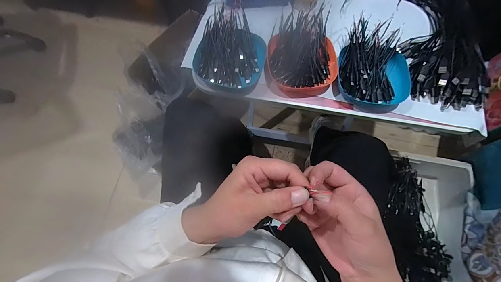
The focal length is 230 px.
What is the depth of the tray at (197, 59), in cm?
47.4
